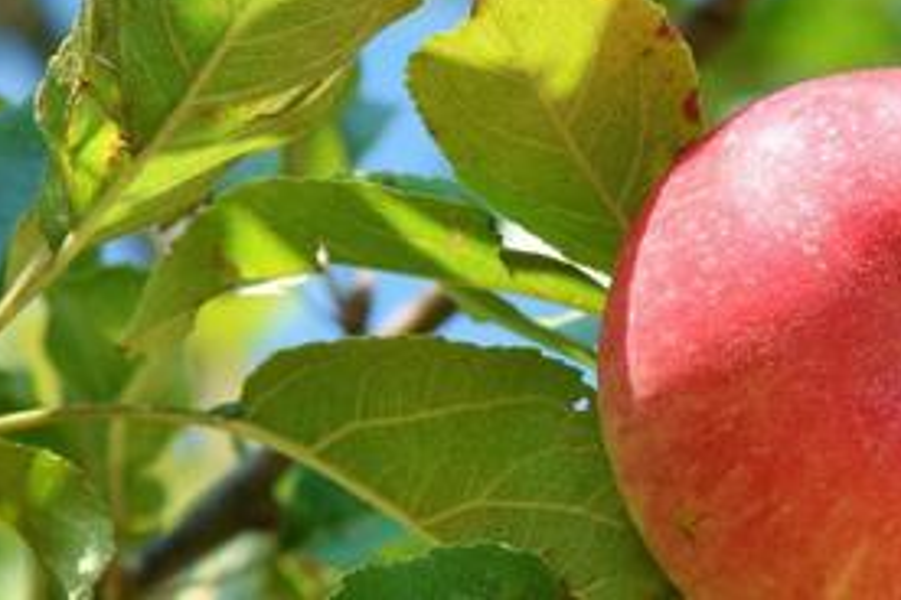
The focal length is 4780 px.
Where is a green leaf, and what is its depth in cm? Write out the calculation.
Position in the image: (337, 239)
Opposite edges: (161, 259), (589, 278)
Size in the image = √((589 - 161)² + (278 - 259)²) = 428 px
True size ≈ 4.9 cm
Depth = focal length · true size / size in the image = 4780 · 4.9 / 428 = 54.7 cm
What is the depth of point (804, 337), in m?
0.505
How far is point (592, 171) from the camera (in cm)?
54.6
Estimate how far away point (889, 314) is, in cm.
50.8
